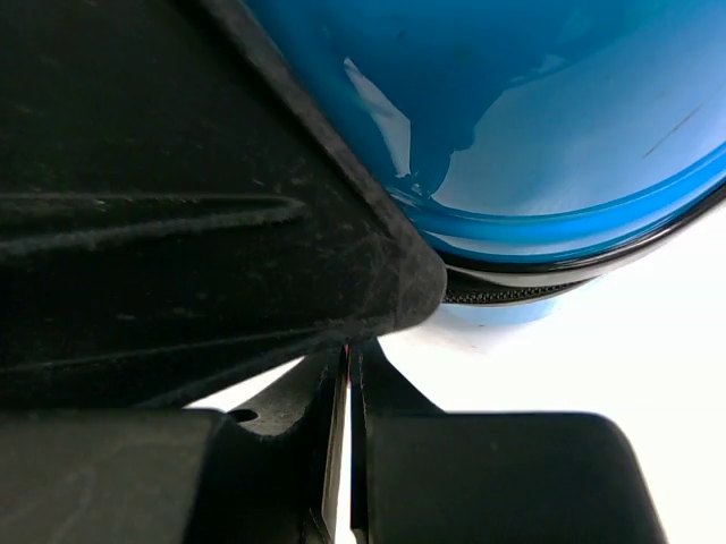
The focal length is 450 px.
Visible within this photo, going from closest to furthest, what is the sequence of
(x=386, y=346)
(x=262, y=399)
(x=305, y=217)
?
(x=305, y=217), (x=262, y=399), (x=386, y=346)

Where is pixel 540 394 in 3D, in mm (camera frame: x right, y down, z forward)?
(83, 56, 210)

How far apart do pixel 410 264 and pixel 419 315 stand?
0.01 metres

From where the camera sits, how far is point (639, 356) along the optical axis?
0.20m

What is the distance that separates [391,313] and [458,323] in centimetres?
16.1

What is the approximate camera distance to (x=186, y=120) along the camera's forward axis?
5.1 centimetres

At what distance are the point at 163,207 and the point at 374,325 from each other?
39 mm

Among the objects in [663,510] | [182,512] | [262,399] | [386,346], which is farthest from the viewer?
[386,346]

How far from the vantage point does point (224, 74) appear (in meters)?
0.05

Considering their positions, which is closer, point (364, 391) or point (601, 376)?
point (364, 391)

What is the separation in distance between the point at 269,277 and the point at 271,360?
1.4 cm

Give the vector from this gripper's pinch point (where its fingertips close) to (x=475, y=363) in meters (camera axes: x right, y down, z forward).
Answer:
(0.060, 0.025, 0.075)

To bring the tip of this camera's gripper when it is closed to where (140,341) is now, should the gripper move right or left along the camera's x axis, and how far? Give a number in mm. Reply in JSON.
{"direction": "left", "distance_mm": 23}

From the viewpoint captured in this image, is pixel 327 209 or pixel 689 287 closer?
pixel 327 209

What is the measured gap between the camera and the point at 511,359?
0.718 ft

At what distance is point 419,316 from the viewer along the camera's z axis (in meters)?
0.08

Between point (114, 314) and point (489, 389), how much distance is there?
0.640 ft

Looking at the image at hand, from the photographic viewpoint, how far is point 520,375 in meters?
0.22

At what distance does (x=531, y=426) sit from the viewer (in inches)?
1.31

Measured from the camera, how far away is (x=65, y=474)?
0.102 ft

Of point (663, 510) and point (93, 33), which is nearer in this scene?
point (93, 33)

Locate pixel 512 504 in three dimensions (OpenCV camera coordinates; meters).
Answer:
(0.010, 0.015, 0.030)

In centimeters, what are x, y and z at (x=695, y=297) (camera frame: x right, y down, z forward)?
(15.0, 1.0, 20.1)

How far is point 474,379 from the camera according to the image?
0.727ft

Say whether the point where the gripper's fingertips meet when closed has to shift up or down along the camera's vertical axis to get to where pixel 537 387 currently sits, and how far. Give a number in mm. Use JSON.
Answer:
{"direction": "down", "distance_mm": 34}

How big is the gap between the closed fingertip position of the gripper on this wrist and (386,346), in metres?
0.10
